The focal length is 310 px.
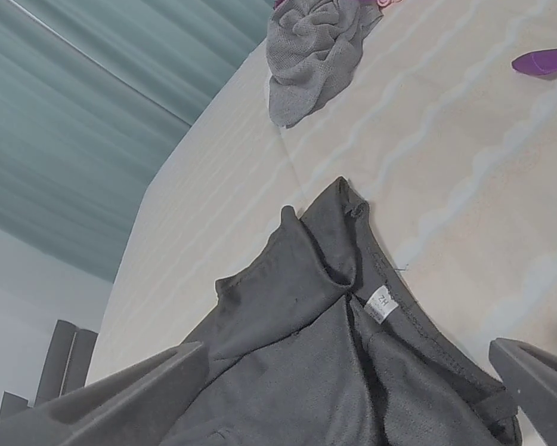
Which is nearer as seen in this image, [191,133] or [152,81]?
[191,133]

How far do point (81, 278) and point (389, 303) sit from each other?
298.0cm

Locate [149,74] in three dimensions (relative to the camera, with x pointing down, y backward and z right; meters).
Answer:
(-0.771, -1.535, -0.722)

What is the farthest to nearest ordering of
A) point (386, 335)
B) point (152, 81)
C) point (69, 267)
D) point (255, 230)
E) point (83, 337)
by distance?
point (69, 267) > point (83, 337) > point (152, 81) > point (255, 230) > point (386, 335)

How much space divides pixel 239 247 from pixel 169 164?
1.108 m

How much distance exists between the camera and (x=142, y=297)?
2.263 ft

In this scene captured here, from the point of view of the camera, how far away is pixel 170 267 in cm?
60.7

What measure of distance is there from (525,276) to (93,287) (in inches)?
119.75

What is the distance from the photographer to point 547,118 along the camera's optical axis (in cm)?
13.9

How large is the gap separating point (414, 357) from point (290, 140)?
13.23 inches

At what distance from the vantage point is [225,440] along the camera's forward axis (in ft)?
0.792

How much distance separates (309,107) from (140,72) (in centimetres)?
152.2

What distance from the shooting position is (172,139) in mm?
1797

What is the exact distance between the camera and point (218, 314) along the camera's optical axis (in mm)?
346

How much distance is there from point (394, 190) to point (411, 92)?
0.109 meters

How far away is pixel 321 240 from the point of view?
0.259 meters

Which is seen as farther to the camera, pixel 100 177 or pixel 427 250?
pixel 100 177

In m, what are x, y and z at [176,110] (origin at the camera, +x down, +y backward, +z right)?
(-0.618, -1.682, -0.596)

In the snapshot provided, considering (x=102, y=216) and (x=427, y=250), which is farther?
(x=102, y=216)

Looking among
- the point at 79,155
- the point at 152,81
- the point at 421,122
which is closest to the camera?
the point at 421,122

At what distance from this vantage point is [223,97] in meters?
1.114

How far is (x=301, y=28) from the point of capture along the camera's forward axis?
0.363 meters

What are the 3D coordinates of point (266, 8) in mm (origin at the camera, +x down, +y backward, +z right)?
(-1054, -1337, -96)
